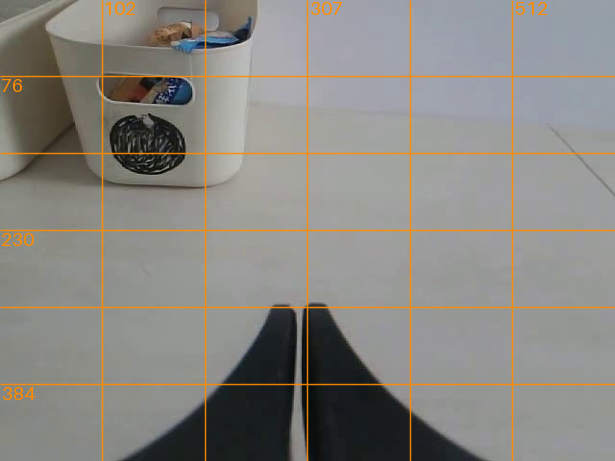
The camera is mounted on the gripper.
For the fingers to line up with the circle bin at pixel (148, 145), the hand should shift 14 centimetres to the left.
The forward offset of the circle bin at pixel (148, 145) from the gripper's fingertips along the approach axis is 33 centimetres.
